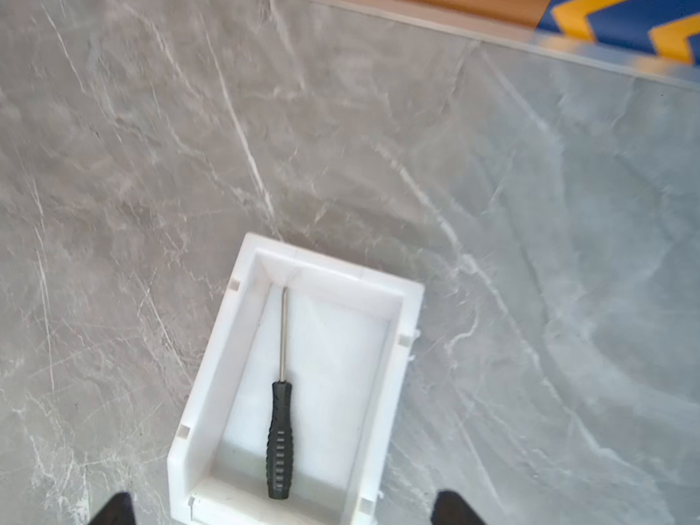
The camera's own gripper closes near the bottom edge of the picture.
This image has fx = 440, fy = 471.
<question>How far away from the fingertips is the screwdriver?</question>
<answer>~234 millimeters.</answer>
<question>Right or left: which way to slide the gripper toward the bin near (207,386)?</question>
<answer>Left.</answer>
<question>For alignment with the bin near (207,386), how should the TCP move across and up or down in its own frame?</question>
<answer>Left 55 millimeters, down 103 millimeters.</answer>
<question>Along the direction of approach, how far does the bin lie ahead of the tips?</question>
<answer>~162 millimeters.</answer>
